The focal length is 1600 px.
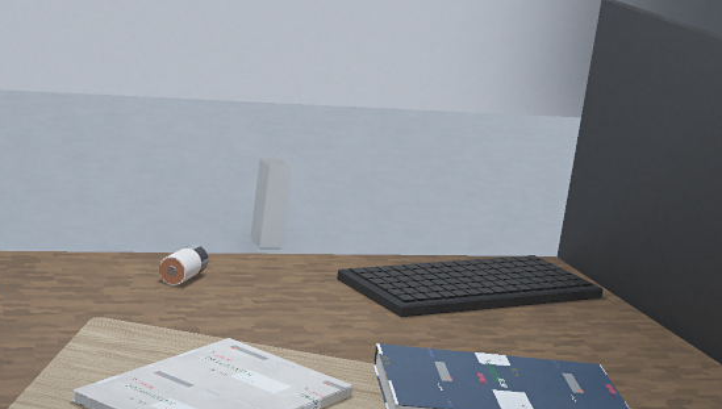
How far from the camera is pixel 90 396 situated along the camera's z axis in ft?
4.648

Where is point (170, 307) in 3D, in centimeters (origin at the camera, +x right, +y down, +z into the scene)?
(-20.3, 10.9, 170.7)

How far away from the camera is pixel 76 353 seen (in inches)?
60.65

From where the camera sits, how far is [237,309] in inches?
68.05

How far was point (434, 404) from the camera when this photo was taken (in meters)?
1.473

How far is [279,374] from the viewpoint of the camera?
153.1cm

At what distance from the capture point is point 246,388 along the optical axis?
58.43 inches

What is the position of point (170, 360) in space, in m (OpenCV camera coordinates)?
(-0.182, 0.149, 1.525)

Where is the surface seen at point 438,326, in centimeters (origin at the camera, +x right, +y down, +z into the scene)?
(8.5, 13.4, 176.4)

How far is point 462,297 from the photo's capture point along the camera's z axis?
6.002ft

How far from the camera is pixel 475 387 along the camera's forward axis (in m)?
1.530

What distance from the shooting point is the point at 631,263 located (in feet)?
6.408
